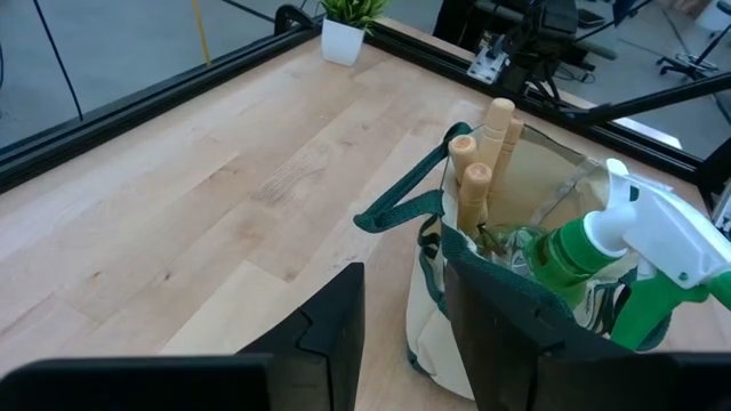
distance camera the potted plant at (346,27)
Answer:
~22.9in
Depth comparison between the green-and-white spray bottle at (665,238) and the khaki gardening bag at (441,348): which is farther?
Answer:
the khaki gardening bag
Which is closer to where the photo was taken from, the spot at pixel (431,373) or the spot at pixel (576,210)?
Answer:
the spot at pixel (431,373)
How far does the spot at pixel (698,81) lie from the point of view of this shot?
Answer:
~22.2in
how far apart the green-and-white spray bottle at (665,238) and the khaki gardening bag at (441,348)
Answer:
~5.5in
